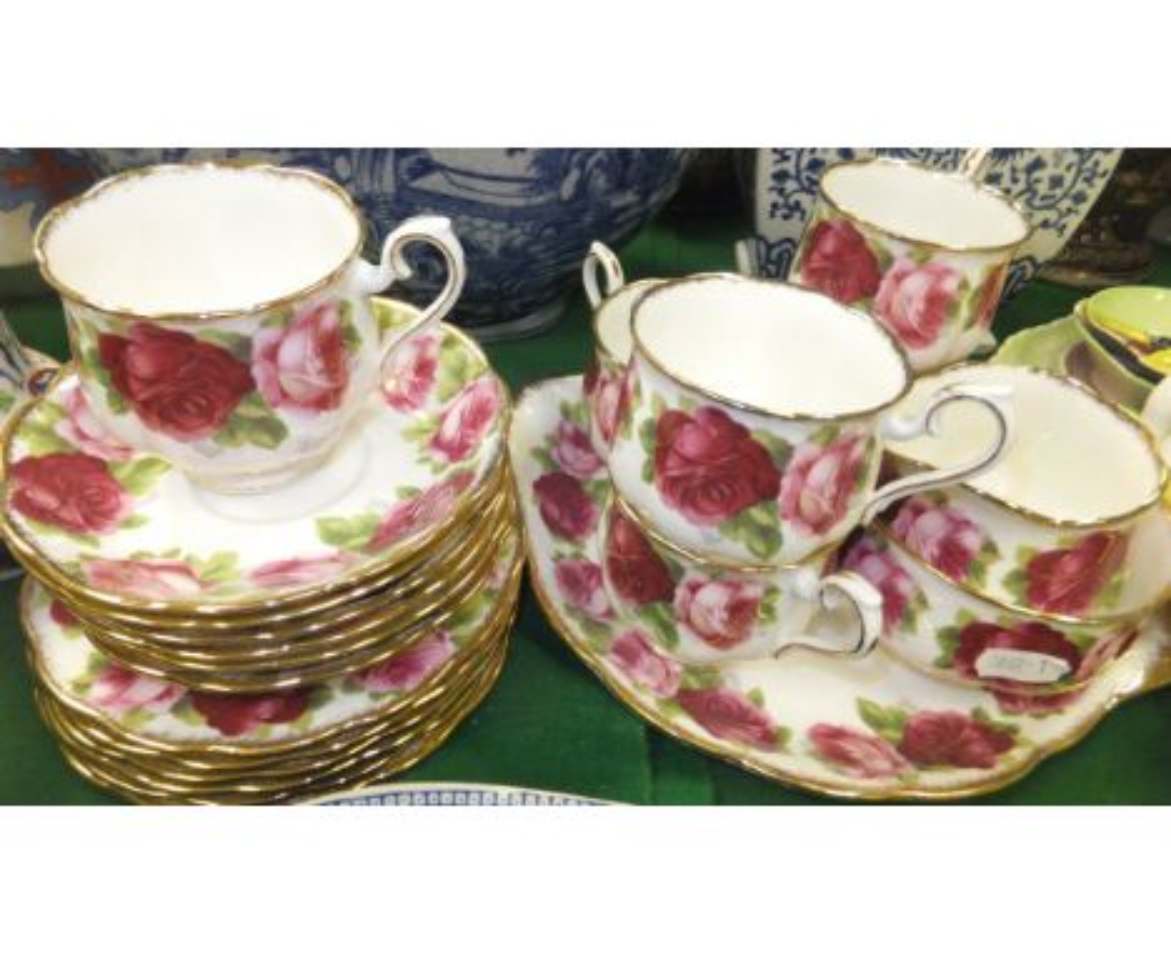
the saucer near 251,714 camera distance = 0.416 metres.
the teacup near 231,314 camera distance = 0.387 metres.
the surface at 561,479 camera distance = 0.519 metres.
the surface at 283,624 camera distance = 0.390 metres.
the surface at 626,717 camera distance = 0.464 metres.
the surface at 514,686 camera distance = 0.472 metres.
